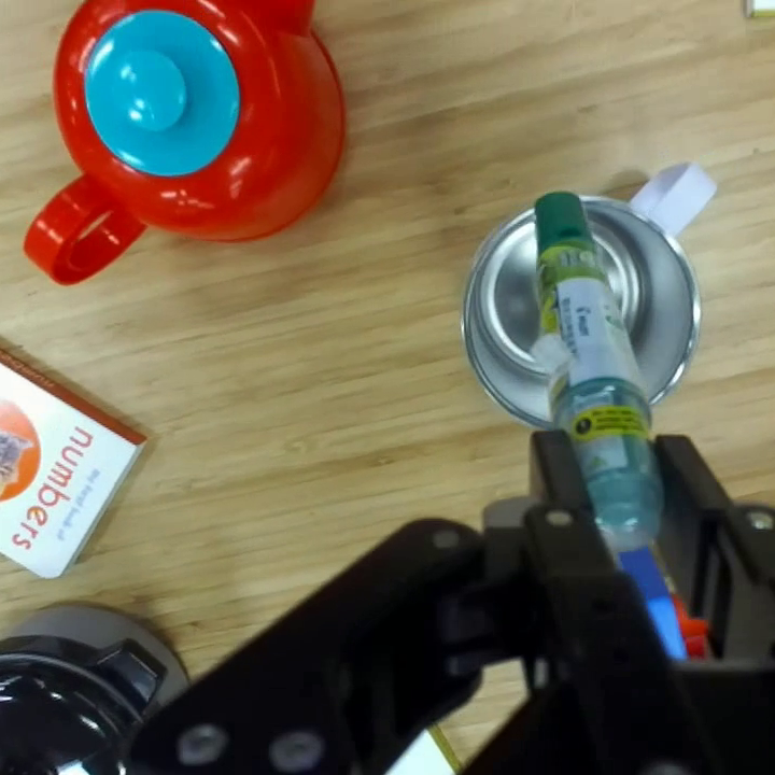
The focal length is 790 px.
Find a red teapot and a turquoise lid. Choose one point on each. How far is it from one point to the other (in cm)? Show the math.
Red teapot: pixel (200, 114), depth: about 28.5 cm
Turquoise lid: pixel (161, 93), depth: about 27.7 cm
Difference in the image plane: about 1.1 cm
Depth difference = 28.5 - 27.7 = 0.8 cm
Total distance = sqrt(difference in the image plane^2 + depth difference^2) = sqrt(1.1^2 + 0.8^2) = 1.4 cm
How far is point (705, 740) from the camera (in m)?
0.074
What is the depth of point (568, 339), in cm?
18.7
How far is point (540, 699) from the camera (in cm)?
9.2
